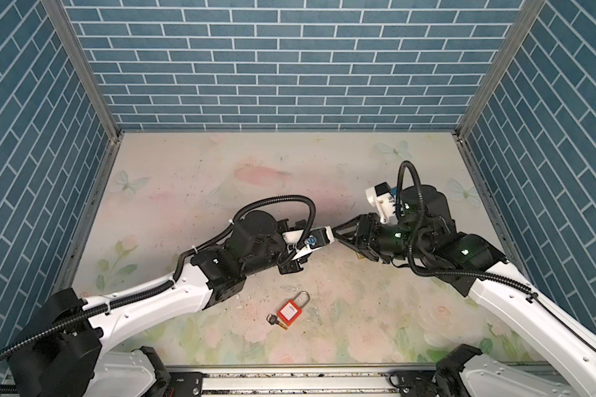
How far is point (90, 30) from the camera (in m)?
0.987
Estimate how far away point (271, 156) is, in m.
1.173
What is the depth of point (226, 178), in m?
1.112
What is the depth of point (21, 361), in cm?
43.1
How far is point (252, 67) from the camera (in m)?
1.076
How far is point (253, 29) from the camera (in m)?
0.987
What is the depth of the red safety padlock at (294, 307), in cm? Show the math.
Endpoints: (280, 321), (308, 293)
True size: about 9.4 cm
Size in pixels = sqrt((308 - 280)^2 + (321 - 293)^2) = 40 px
Focal length: about 370 px
Distance = focal length * true size / size in pixels = 370 * 9.4 / 40 = 87.0 cm
